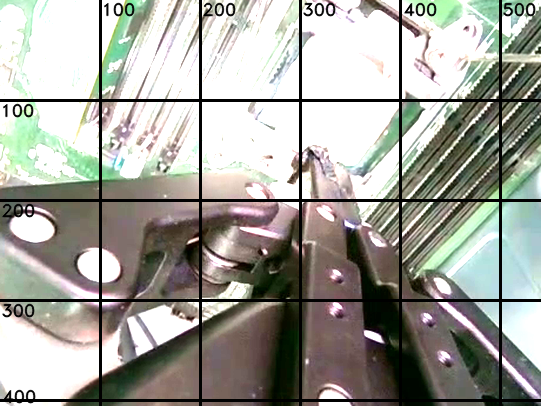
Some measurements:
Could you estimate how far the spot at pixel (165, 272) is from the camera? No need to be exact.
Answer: 103 mm
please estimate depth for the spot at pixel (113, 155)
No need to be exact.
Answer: 190 mm
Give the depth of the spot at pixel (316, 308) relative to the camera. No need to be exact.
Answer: 83 mm
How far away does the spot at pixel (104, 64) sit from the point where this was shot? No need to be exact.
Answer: 158 mm
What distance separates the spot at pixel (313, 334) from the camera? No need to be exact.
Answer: 76 mm
